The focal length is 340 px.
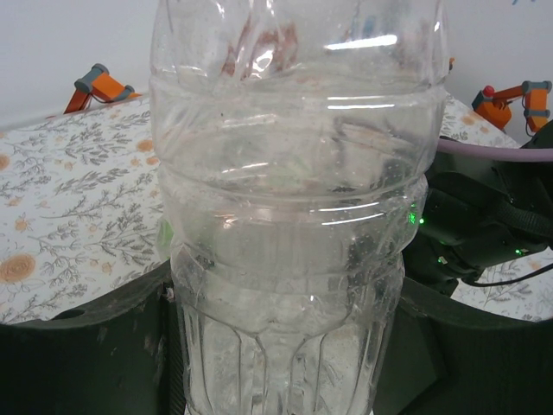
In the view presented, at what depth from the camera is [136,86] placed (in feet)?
2.202

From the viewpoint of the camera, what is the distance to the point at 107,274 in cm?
42.8

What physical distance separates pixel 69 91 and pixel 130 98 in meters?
0.106

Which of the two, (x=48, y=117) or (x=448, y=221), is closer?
(x=448, y=221)

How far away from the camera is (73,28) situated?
21.45 inches

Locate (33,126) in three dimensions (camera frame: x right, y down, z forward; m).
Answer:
(-0.411, -0.140, 0.573)

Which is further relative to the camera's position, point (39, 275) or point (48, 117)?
point (48, 117)

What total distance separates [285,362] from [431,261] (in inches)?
10.07

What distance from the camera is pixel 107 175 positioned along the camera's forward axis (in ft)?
1.723

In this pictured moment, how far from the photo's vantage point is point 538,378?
1.67 inches

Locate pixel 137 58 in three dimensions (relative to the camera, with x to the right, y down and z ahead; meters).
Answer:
(-0.255, -0.282, 0.633)

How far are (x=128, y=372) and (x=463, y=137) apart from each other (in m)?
0.754

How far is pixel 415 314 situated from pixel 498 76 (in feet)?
2.849

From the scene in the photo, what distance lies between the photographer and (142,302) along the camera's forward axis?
0.084 m

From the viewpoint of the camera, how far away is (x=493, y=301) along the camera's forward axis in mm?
459

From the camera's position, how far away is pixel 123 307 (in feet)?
0.263
